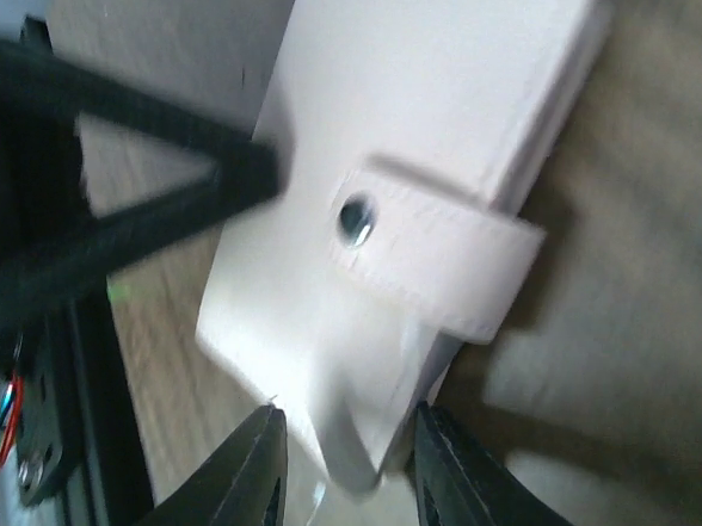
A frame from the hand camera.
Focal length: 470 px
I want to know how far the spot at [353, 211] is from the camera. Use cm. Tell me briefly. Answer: It's 9.4 cm away.
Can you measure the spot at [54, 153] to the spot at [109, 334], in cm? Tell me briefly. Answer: Around 12.8 cm.
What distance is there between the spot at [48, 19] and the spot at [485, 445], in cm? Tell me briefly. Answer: Roughly 43.5 cm in a straight line.
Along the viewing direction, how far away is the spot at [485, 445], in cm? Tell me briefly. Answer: 9.1 cm.
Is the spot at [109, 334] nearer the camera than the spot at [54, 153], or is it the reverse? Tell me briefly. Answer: That would be the spot at [54, 153].
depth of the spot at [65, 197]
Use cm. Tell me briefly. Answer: Somewhere near 12.9 cm.
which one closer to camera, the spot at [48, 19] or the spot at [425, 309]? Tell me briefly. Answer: That would be the spot at [425, 309].
